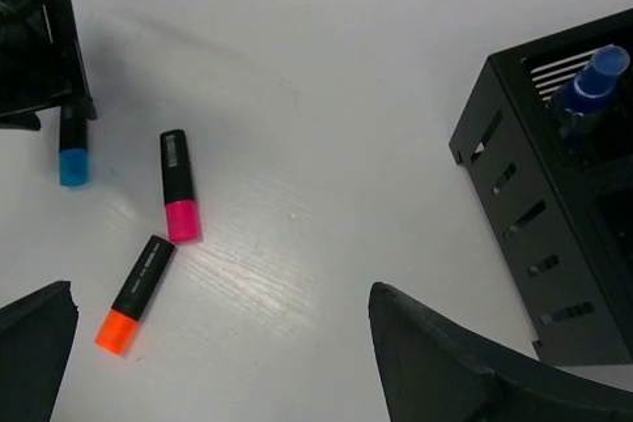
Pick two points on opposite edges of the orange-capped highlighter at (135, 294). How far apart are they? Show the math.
Real size ≈ 10.3 cm
Endpoints: (108, 350), (164, 239)
Size in pixels = √((164 - 108)² + (350 - 239)²) = 124 px
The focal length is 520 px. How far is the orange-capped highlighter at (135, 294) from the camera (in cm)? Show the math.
Distance = focal length × real size / size in pixels = 520 × 10.3 / 124 = 43.2 cm
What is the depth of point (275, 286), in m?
0.425
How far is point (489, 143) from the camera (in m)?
0.343
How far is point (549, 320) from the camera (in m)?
0.333
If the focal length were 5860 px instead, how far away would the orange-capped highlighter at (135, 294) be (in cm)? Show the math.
Distance = focal length × real size / size in pixels = 5860 × 10.3 / 124 = 486.8 cm
